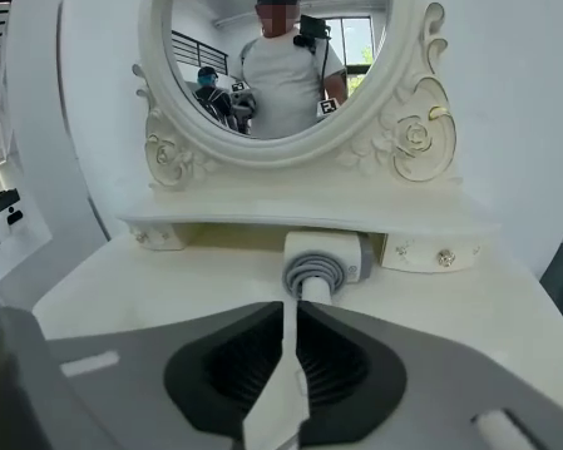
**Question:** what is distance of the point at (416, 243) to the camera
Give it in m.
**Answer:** 0.240 metres

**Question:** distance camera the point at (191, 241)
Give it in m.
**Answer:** 0.412 metres

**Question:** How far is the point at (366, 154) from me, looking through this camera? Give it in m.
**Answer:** 0.298 metres

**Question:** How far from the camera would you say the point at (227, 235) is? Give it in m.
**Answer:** 0.425 metres

